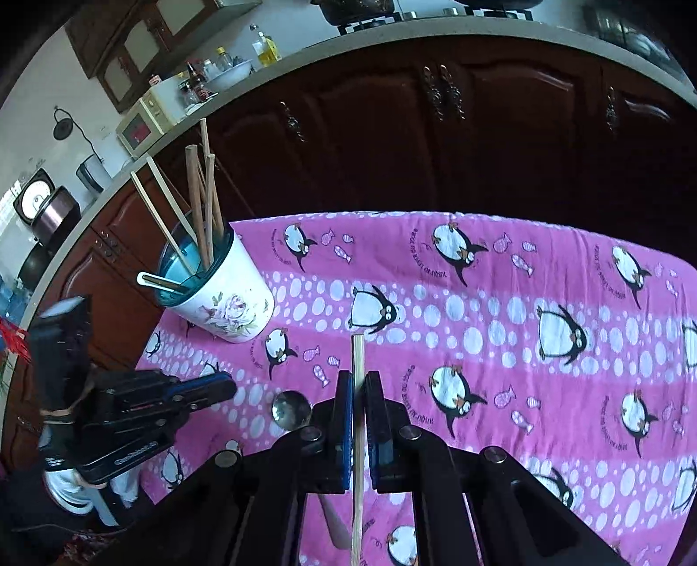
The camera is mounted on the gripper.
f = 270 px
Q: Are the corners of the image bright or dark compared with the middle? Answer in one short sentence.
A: The corners are darker than the middle.
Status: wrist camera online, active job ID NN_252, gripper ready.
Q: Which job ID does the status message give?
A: NN_252
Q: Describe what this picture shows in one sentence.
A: A black gripper holds a thin wooden stick over a pink penguin-patterned cloth in a kitchen, near a flowered cup of sticks and a second robot gripper.
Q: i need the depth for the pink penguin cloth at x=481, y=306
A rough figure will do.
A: 233 mm.
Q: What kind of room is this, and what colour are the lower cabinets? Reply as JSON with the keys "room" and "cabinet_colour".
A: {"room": "kitchen", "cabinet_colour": "dark brown"}
